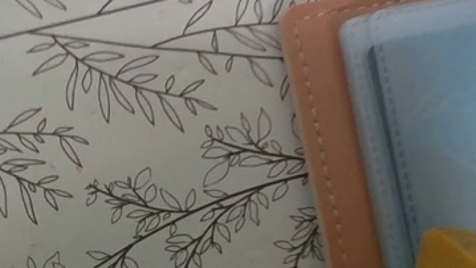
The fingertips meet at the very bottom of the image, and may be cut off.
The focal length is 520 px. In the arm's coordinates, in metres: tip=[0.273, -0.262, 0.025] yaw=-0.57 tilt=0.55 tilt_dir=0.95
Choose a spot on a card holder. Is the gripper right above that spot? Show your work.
Card holder: pixel (310, 27)
Going straight down, the gripper lands at: (200, 236)
Error right in the picture ~ 0.024 m
Error up in the picture ~ 0.044 m
Picture right, in the arm's axes = (cos(yaw), sin(yaw)) = (cos(-0.57), sin(-0.57)) = (0.842, -0.540)
Picture up, in the arm's axes = (-sin(yaw), cos(yaw)) = (0.540, 0.842)
Move = error right * picture right + error up * picture up = 0.024 * (0.842, -0.540) + 0.044 * (0.540, 0.842) = (0.044, 0.024) m
Target = tip + move = (0.273, -0.262) + (0.044, 0.024) = (0.317, -0.238) m
Length of the move = sqrt(0.044**2 + 0.024**2) = 0.050 m
Lined up (within 0.02 m)? 0.050 >= 0.02, so no
